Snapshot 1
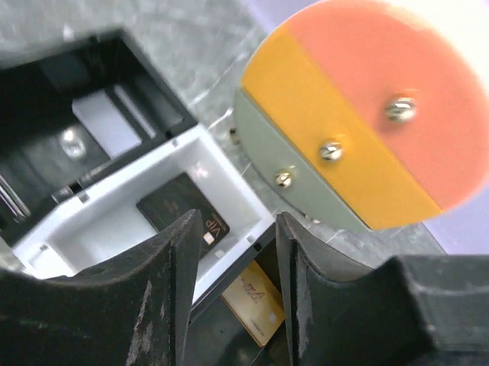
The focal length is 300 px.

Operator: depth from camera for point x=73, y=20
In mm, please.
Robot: 346
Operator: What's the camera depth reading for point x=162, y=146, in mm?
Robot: 264
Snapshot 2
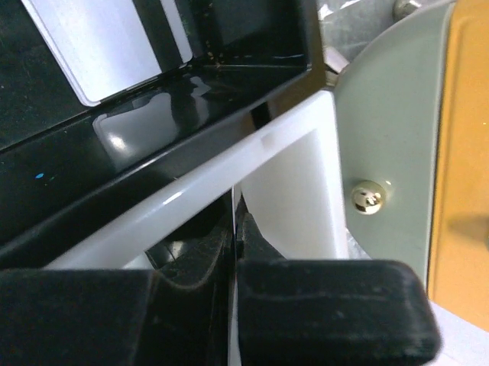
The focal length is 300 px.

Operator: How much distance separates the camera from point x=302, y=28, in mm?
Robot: 95
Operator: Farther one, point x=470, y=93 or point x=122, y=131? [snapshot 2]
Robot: point x=470, y=93
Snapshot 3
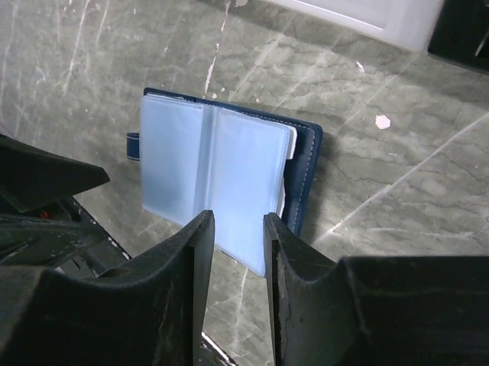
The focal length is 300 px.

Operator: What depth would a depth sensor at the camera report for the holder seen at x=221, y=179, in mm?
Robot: 201
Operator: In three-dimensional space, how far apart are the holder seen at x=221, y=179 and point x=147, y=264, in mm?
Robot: 122
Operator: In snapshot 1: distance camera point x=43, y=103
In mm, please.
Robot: 282
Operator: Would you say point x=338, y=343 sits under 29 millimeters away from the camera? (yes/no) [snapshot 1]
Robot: No
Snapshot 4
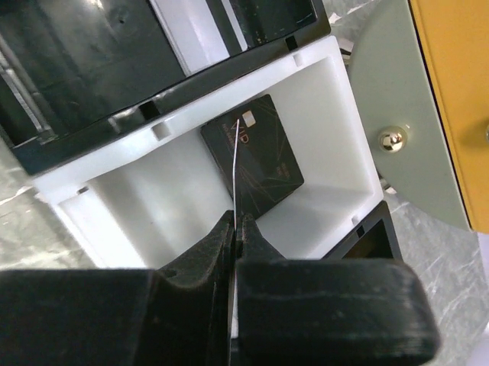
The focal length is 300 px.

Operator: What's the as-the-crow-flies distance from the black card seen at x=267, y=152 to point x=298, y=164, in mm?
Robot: 32
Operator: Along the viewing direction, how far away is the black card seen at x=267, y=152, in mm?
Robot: 245
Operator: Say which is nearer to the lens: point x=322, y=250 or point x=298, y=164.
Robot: point x=322, y=250
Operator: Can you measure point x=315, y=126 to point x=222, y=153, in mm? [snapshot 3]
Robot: 66
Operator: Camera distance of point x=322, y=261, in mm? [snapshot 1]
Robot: 81
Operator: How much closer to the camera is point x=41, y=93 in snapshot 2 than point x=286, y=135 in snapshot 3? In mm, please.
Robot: 46
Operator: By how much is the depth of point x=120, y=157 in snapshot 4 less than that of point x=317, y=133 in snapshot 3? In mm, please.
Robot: 30
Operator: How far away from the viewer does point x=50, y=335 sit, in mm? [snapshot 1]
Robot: 46
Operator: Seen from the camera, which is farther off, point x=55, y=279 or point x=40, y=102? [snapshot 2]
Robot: point x=40, y=102
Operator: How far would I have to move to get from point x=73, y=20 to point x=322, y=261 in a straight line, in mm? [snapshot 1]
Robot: 405
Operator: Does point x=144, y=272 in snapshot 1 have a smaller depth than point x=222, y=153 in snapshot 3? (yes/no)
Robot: Yes
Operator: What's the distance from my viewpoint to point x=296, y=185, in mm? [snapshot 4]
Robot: 263
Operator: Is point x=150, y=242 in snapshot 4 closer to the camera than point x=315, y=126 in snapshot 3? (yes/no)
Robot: No
